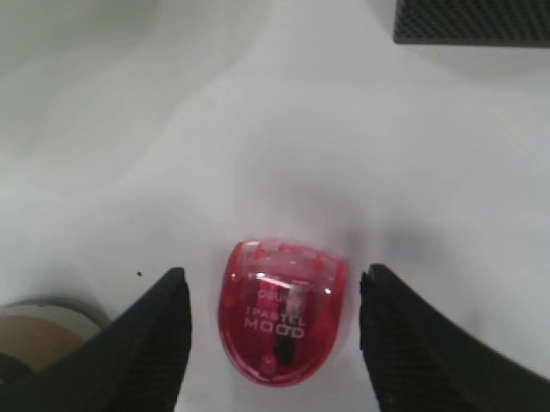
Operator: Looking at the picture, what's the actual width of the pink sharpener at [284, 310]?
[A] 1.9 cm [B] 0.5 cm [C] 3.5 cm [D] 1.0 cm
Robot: C
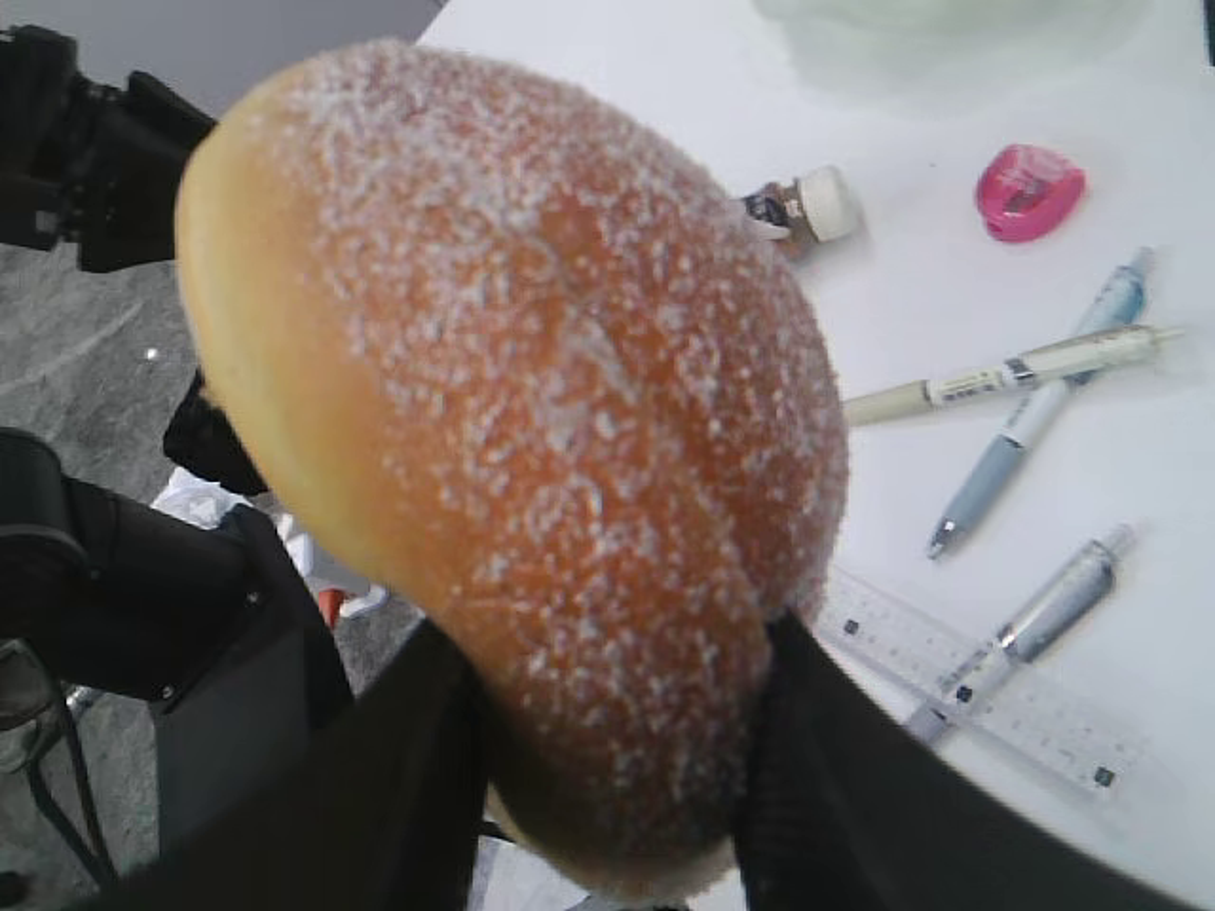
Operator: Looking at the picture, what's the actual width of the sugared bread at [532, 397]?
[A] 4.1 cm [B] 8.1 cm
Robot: B
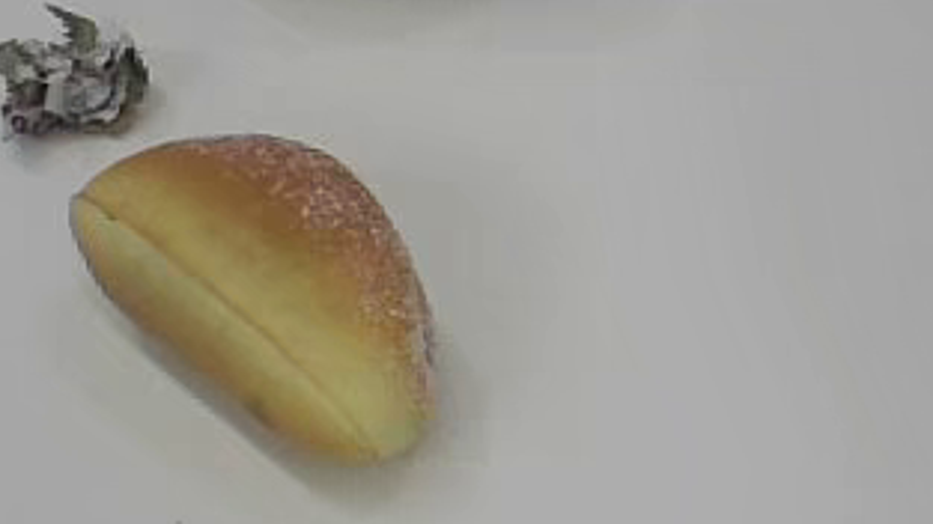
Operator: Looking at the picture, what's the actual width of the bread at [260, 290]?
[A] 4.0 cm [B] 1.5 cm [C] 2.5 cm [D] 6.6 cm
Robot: D
